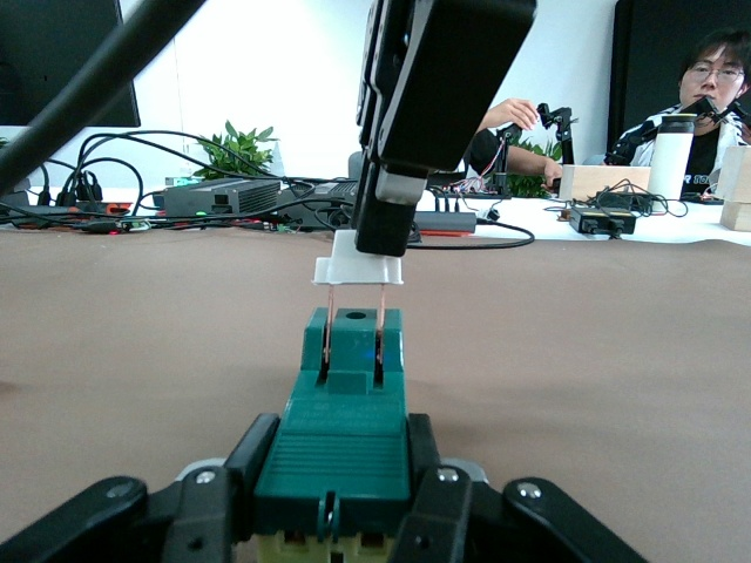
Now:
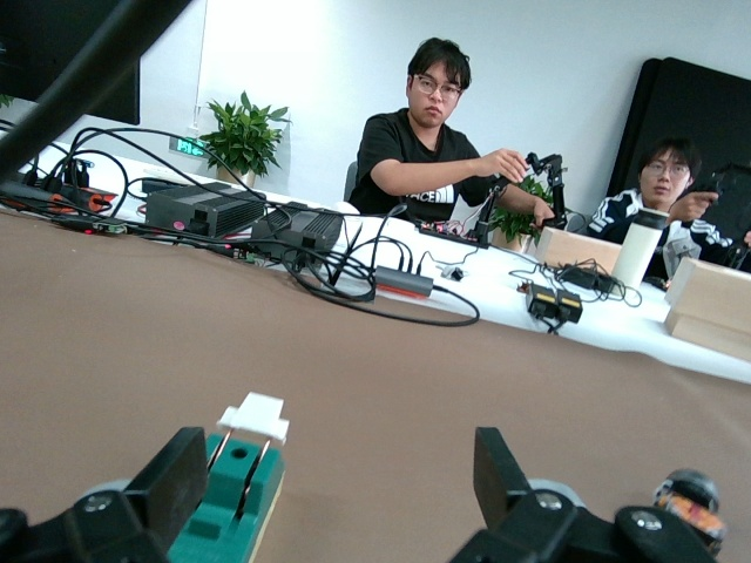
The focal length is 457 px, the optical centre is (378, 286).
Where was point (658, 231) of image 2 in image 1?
[689, 135]
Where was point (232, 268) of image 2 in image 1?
[267, 237]
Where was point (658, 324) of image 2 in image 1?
[715, 224]
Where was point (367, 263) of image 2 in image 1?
hidden
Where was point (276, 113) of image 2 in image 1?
[262, 134]
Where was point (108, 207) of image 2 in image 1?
[126, 211]
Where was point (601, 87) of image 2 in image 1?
[578, 37]
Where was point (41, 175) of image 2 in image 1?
[54, 194]
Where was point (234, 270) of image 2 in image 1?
[269, 239]
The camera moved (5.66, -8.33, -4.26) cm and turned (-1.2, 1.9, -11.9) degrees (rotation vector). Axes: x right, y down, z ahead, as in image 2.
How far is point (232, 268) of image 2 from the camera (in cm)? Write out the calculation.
Same point in image 1: (267, 237)
Lens distortion: small
Without the rotation = (267, 237) rotated by (1.2, -1.9, 11.9) degrees = (264, 203)
Shift in y = 203 − 268 = -65 px
Pixels from centre = 203 − 286 = -83 px
Depth = (focal length × move down − pixels from centre × move ahead) / shift = (457 × (-8.33) − (-83) × (-4.26)) / (-65) = (-3806.81 − 353.58) / (-65) = -4160.39 / (-65) = 64.0 cm
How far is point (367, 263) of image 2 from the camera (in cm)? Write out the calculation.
Same point in image 1: hidden, so can't triangulate
Estimated depth ≈ 83.8 cm
